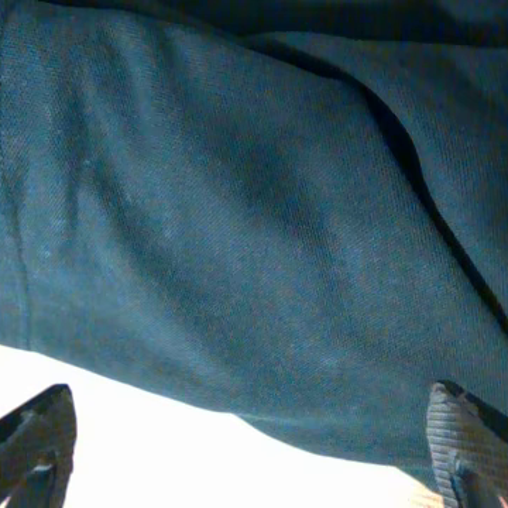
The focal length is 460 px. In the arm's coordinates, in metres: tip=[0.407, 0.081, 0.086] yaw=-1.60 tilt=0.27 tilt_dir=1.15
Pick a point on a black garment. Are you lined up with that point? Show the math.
Black garment: pixel (288, 205)
Spot straight below the gripper: (310, 265)
Gap right in the image ≈ -0.003 m
Gap up in the image ≈ 0.033 m
Image right, in the arm's axes = (cos(yaw), sin(yaw)) = (cos(-1.60), sin(-1.60)) = (-0.029, -1.000)
Image up, in the arm's axes = (-sin(yaw), cos(yaw)) = (1.000, -0.029)
Move = gap right × image right + gap up × image up = -0.003 × (-0.029, -1.000) + 0.033 × (1.000, -0.029) = (0.033, 0.002) m
New position = tip + move = (0.407, 0.081) + (0.033, 0.002) = (0.440, 0.083) m
Length of the move = √(0.033² + 0.002²) = 0.033 m
Lined up (within 0.02 m)? 0.033 ≥ 0.02, so no
